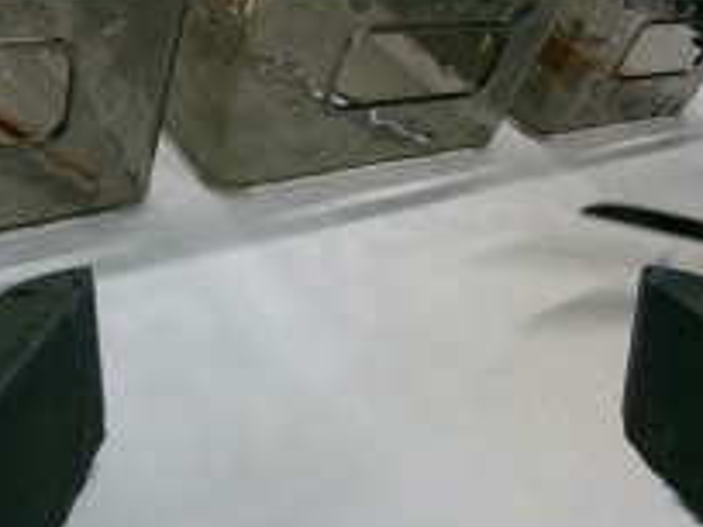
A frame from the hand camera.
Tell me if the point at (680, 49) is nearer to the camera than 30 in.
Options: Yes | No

Yes

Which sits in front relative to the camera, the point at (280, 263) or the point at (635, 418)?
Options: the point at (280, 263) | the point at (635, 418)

the point at (635, 418)

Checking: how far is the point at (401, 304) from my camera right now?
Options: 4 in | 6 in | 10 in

10 in

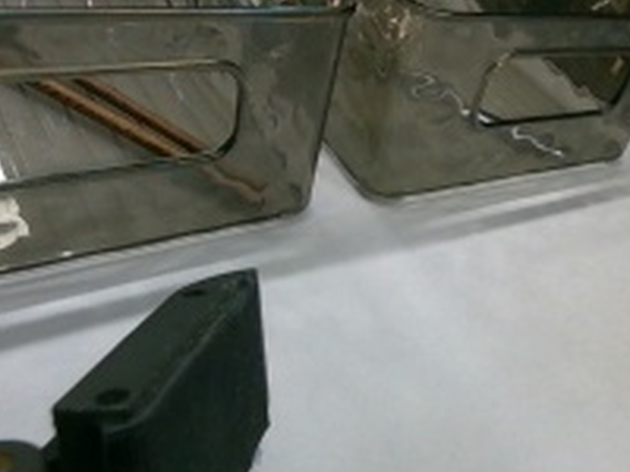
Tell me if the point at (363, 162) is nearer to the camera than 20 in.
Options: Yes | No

Yes

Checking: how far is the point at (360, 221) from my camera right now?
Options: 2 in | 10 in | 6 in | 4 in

10 in

